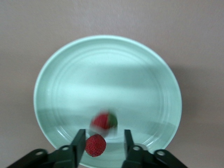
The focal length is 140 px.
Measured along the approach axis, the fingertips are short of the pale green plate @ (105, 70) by 3.1 cm.
